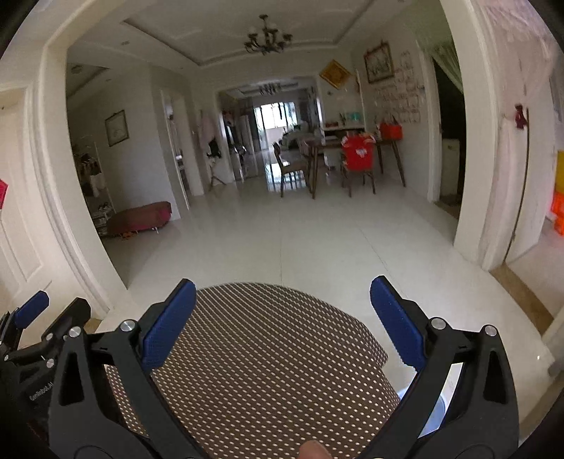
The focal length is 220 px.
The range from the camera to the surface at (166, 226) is 308.8 cm.
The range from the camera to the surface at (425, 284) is 128.3 cm.
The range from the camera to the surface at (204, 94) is 403.0 cm.
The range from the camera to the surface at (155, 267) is 204.5 cm.
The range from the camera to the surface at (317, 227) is 234.4 cm.
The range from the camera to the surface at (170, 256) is 222.7 cm.
